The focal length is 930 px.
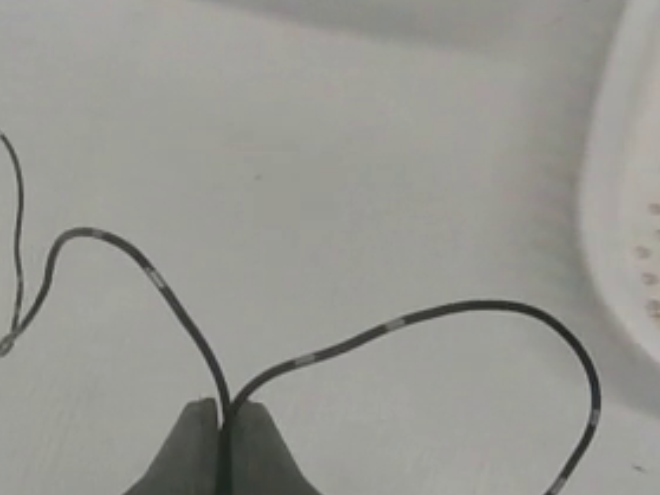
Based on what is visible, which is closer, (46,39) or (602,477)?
(602,477)

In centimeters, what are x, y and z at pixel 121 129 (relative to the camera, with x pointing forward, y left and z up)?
(46.6, 10.7, 6.1)

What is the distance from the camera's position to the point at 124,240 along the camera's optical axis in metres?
0.45

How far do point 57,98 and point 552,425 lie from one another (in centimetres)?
29.4

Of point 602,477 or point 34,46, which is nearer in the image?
point 602,477

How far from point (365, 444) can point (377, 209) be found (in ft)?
0.37

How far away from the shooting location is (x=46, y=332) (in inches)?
17.15

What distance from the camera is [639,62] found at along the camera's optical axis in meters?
0.37

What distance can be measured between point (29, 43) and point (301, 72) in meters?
0.14

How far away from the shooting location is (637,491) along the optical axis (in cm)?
42.4

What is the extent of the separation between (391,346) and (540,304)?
73 millimetres

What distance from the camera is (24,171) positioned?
458mm

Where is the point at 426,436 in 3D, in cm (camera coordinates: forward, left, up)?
(42.8, -4.4, -8.8)

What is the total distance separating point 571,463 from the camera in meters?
0.42

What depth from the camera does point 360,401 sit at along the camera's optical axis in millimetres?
431

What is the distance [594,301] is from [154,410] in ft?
0.70

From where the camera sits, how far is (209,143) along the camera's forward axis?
1.523ft

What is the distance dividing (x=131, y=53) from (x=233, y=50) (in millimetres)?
53

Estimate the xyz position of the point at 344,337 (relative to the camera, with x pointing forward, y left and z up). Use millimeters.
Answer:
(440, -6, -43)

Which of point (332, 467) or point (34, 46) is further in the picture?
point (34, 46)

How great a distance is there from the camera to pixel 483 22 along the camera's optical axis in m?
0.48
